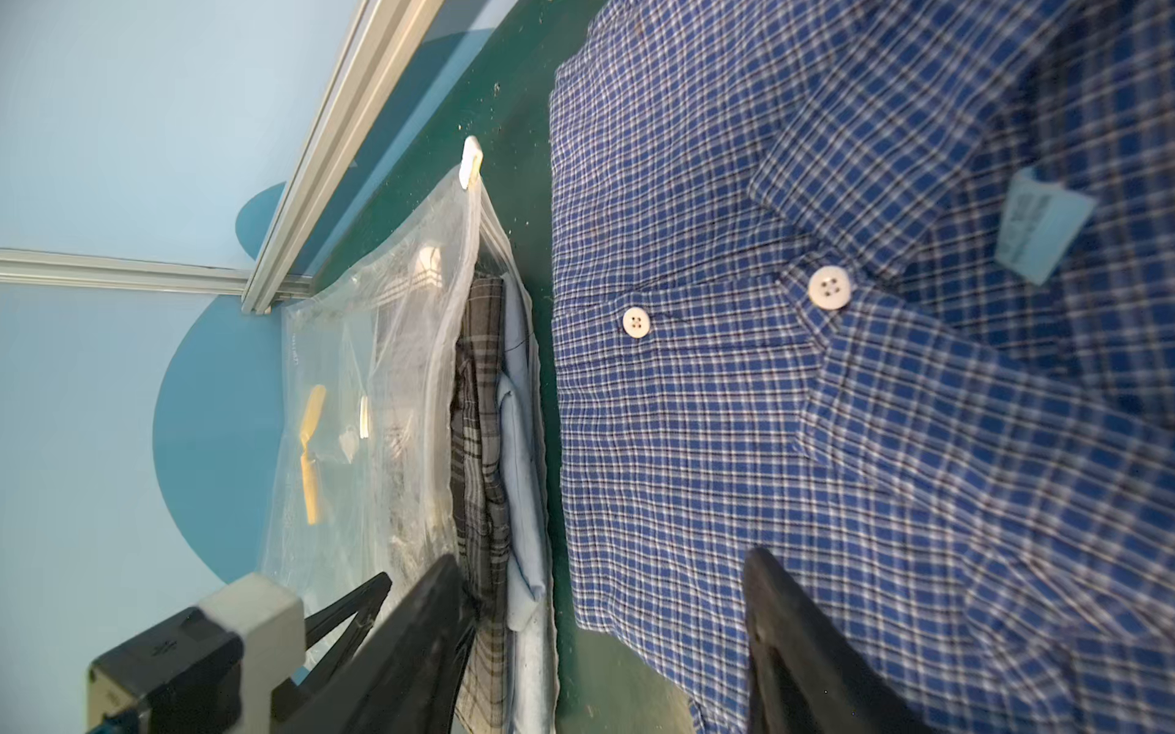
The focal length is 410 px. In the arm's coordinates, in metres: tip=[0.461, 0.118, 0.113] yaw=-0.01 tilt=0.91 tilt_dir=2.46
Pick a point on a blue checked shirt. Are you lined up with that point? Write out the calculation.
Blue checked shirt: pixel (928, 437)
Spot straight below the gripper: (750, 510)
Error right in the picture ≈ 0.054 m
Error up in the picture ≈ 0.032 m
Picture right, in the arm's axes = (cos(yaw), sin(yaw)) = (cos(-0.01), sin(-0.01)) = (1.000, -0.010)
Picture up, in the arm's axes = (-sin(yaw), cos(yaw)) = (0.010, 1.000)
Move = error right * picture right + error up * picture up = 0.054 * (1.000, -0.010) + 0.032 * (0.010, 1.000) = (0.054, 0.031) m
Goal = tip + move = (0.461, 0.118) + (0.054, 0.031) = (0.515, 0.149) m
Length of the move = sqrt(0.054^2 + 0.031^2) = 0.062 m
Lined up (within 0.02 m)? 0.062 >= 0.02, so no
